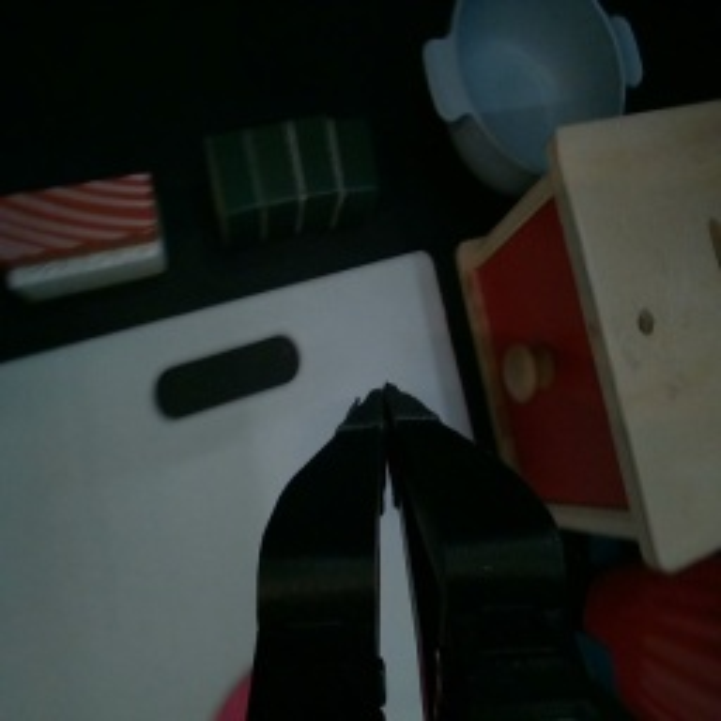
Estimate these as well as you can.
Q: please estimate depth for the board at [201, 466]
(Unit: centimetres) Return JSON.
A: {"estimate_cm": 24.2}
Q: How much extra depth does the spot at [623, 680] have over the spot at [618, 181], in centimetres? Return JSON.
A: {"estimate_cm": 4.3}
Q: Need the camera-distance difference: the bowl at [536, 71] minus the spot at [553, 302]. (Unit: centimetres) Return JSON.
A: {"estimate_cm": 10.3}
Q: From where the camera sits, does the spot at [305, 426] lie nearer than the spot at [640, 271]? Return JSON.
A: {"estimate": false}
Q: Guess how far the spot at [71, 663] is from the lens. (Unit: centimetres) Return JSON.
A: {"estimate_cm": 21.5}
Q: Is the spot at [694, 440] out past 40 centimetres from the camera? Return JSON.
A: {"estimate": false}
Q: How far do you reckon the spot at [618, 181] is from the spot at [71, 663], in centimetres? Return JSON.
A: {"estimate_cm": 31.2}
